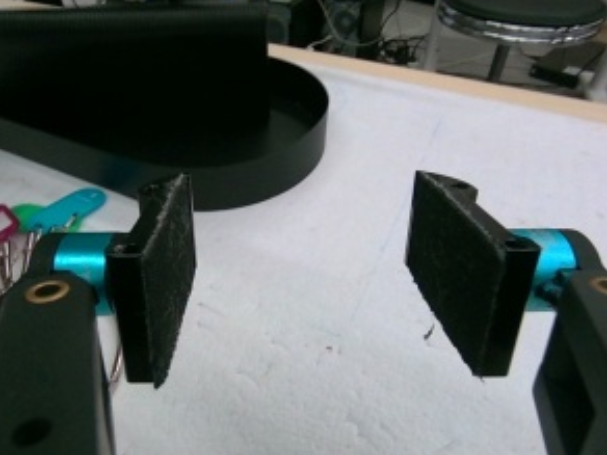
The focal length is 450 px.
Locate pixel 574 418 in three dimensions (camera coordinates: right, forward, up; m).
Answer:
(0.041, 0.072, -0.029)

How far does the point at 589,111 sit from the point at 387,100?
0.15 metres

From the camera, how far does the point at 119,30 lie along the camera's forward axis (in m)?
0.25

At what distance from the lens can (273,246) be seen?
0.763ft

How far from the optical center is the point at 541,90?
1774 mm

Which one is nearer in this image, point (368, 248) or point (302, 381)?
point (302, 381)

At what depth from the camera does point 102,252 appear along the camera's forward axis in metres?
0.08

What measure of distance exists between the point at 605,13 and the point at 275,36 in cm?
96.7

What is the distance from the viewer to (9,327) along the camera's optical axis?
0.197ft

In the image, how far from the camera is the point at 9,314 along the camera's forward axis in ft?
0.20

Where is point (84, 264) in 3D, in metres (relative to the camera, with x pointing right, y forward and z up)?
(-0.040, 0.078, -0.007)

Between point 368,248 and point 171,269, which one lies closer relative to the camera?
point 171,269

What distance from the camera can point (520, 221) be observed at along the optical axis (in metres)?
0.25

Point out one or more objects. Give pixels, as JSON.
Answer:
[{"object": "tray", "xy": [262, 158]}]

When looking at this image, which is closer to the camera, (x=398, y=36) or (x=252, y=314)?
(x=252, y=314)

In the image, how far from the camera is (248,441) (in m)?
0.16

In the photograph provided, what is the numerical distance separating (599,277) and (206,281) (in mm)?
167

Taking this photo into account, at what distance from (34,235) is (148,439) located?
12.3 centimetres
